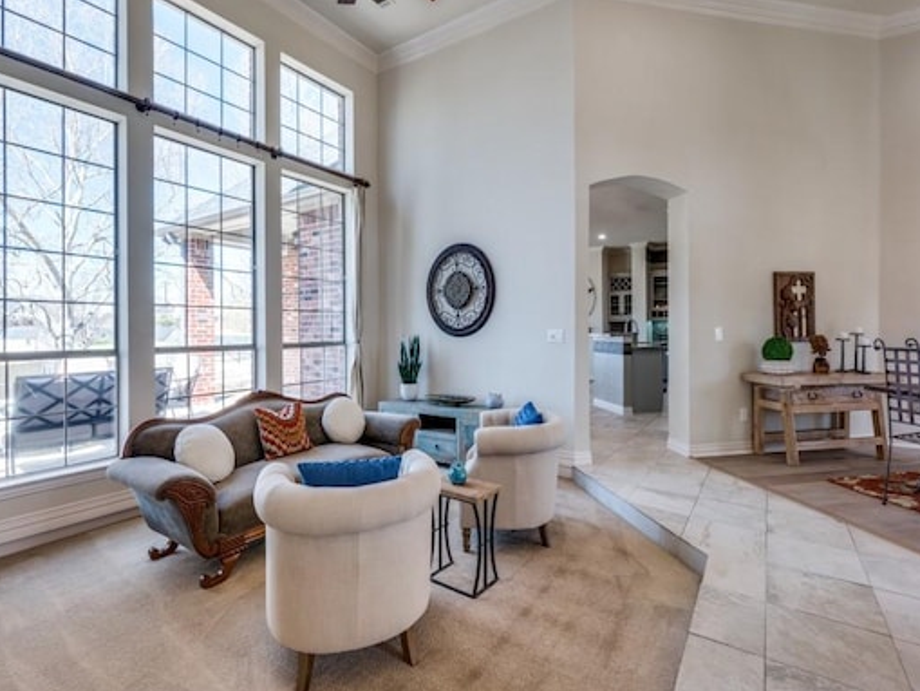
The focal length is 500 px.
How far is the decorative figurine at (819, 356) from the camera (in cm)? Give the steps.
Endpoints: (818, 334), (822, 374)
Actual span: about 38.5 cm
Span in the image = sqrt((822 - 818)^2 + (374 - 334)^2) = 40 px
Distance from the camera = focal length * actual span / span in the image = 500 * 38.5 / 40 = 481.2 cm
